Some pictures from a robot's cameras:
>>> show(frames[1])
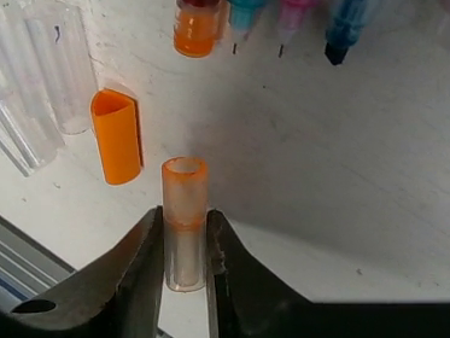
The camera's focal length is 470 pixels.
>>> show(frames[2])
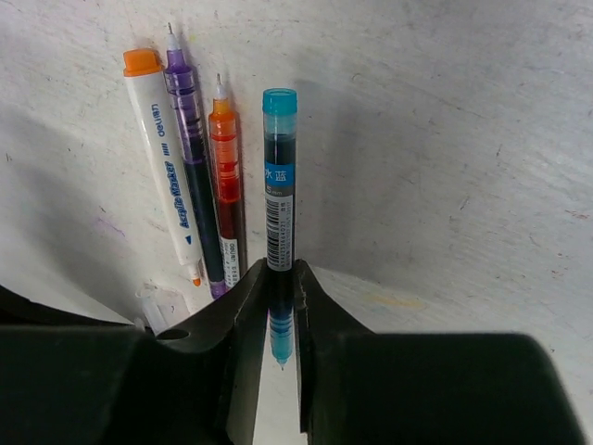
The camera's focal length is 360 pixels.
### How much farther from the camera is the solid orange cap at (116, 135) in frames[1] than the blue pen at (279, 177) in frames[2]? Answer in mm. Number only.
23

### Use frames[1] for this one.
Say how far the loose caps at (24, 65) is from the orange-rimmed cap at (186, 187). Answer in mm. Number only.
61

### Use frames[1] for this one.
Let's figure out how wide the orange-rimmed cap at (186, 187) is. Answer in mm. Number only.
12

